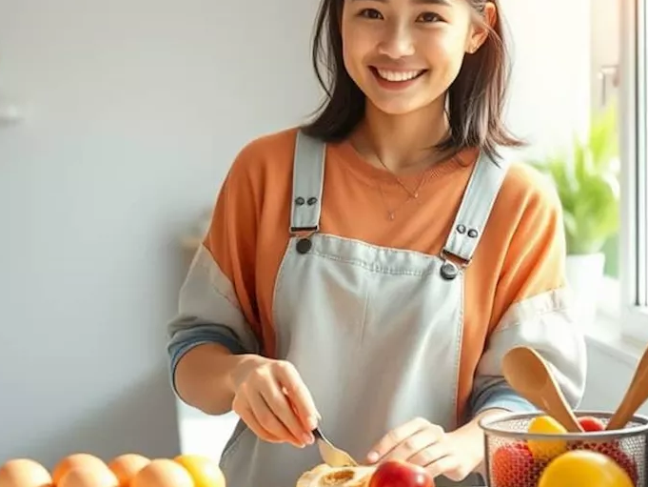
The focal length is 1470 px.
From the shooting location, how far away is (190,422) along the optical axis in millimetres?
3256

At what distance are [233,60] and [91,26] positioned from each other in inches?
14.8

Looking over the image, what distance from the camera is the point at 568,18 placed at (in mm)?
3650

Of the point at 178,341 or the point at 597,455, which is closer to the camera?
the point at 597,455

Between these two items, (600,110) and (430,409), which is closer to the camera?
(430,409)

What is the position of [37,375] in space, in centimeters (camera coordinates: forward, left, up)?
(382, 75, -34)

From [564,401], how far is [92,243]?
2.58 metres

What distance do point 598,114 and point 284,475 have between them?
2.07m

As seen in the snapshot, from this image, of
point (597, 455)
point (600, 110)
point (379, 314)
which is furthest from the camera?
point (600, 110)

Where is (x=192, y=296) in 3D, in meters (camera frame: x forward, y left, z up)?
(1.68, 0.15, -0.06)

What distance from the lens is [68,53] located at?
12.3 ft

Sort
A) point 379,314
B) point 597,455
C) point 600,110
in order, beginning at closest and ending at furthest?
point 597,455, point 379,314, point 600,110

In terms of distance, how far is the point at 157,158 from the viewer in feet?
12.5

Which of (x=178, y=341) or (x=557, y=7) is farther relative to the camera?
(x=557, y=7)

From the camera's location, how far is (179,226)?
3.80 meters

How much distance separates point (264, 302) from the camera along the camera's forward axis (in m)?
1.68

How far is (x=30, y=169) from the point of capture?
12.4 ft

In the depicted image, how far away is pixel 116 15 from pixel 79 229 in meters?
0.56

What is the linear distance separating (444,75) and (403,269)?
8.5 inches

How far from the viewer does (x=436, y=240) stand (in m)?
1.65

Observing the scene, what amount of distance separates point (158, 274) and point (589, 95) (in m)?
1.19

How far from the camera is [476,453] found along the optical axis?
1.51 metres

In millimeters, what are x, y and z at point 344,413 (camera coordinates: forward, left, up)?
(1640, -23, -188)
